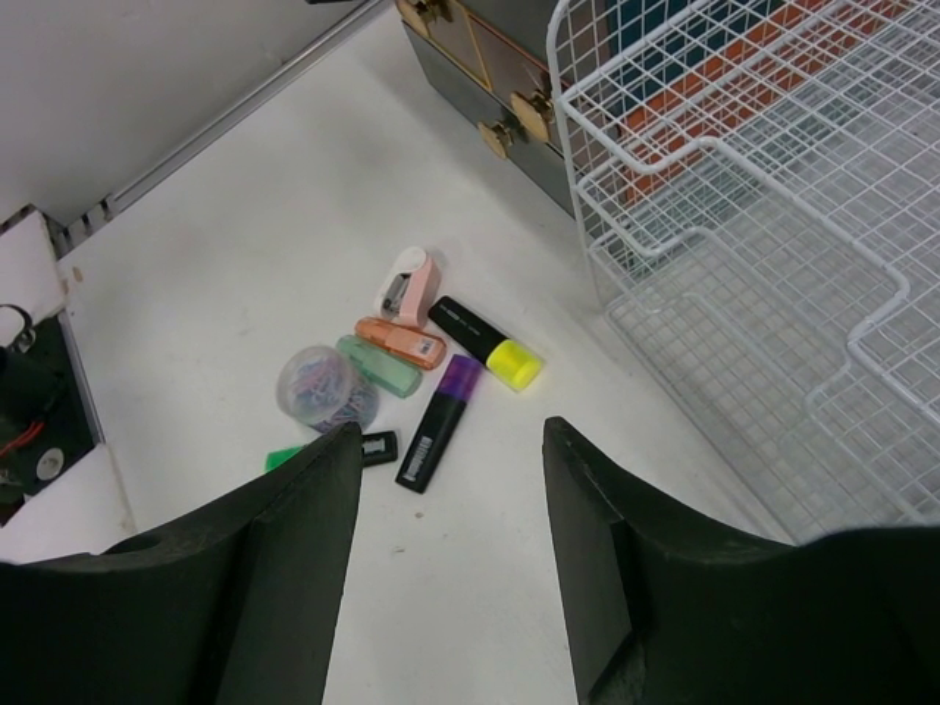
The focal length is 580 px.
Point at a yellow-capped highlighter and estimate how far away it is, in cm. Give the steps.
Position in the image: (510, 360)
Opposite edges: (473, 355), (494, 327)
Size in the image = sqrt((494 - 473)**2 + (355 - 327)**2) = 35 px
Real size ~ 2.7 cm
Distance = focal length * real size / size in the image = 580 * 2.7 / 35 = 44.7 cm
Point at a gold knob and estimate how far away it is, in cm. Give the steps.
Position in the image: (533, 110)
Opposite edges: (530, 97), (535, 137)
Size in the image = sqrt((535 - 530)**2 + (137 - 97)**2) = 40 px
Real size ~ 2.6 cm
Distance = focal length * real size / size in the image = 580 * 2.6 / 40 = 37.7 cm
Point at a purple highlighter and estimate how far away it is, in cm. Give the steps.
Position in the image: (451, 395)
Opposite edges: (409, 488), (469, 357)
Size in the image = sqrt((469 - 409)**2 + (488 - 357)**2) = 144 px
Real size ~ 10.4 cm
Distance = focal length * real size / size in the image = 580 * 10.4 / 144 = 41.9 cm
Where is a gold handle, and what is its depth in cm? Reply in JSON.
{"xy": [497, 135], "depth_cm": 47.2}
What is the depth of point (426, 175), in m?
0.550
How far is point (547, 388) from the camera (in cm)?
42.0
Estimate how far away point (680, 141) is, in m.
0.327
